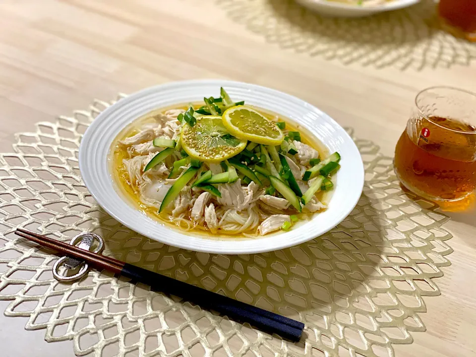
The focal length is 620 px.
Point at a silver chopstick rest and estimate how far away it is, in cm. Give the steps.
Pixel: (74, 263)
Endpoints: (59, 280), (96, 234)
Apparent size = sqrt((96 - 59)^2 + (280 - 234)^2) = 59 px
True size ≈ 4.5 cm
Distance = focal length * true size / apparent size = 620 * 4.5 / 59 = 47.3 cm
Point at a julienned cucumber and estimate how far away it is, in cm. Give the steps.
Pixel: (177, 187)
Endpoints: (158, 212), (195, 167)
Apparent size = sqrt((195 - 158)^2 + (212 - 167)^2) = 58 px
True size ≈ 4.7 cm
Distance = focal length * true size / apparent size = 620 * 4.7 / 58 = 50.2 cm
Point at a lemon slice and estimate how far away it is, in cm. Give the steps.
Pixel: (210, 140)
Endpoints: (181, 133), (244, 148)
Apparent size = sqrt((244 - 181)^2 + (148 - 133)^2) = 65 px
True size ≈ 5.4 cm
Distance = focal length * true size / apparent size = 620 * 5.4 / 65 = 51.5 cm
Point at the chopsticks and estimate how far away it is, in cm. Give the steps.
Pixel: (179, 289)
Endpoints: (15, 232), (300, 333)
Apparent size = sqrt((300 - 15)^2 + (333 - 232)^2) = 302 px
True size ≈ 22.1 cm
Distance = focal length * true size / apparent size = 620 * 22.1 / 302 = 45.4 cm
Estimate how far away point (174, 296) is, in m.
0.458
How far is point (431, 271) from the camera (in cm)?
49.9
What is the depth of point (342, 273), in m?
0.488
